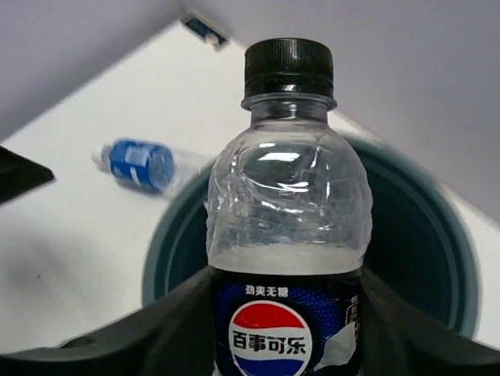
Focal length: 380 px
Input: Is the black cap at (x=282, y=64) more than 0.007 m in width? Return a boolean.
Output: true
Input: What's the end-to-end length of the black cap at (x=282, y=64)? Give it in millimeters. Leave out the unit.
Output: 30
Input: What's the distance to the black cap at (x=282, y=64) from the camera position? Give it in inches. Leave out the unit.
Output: 4.8
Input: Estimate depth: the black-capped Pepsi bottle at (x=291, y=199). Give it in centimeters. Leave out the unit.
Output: 11.9
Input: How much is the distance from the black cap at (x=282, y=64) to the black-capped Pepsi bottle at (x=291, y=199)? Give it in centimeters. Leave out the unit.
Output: 4.4
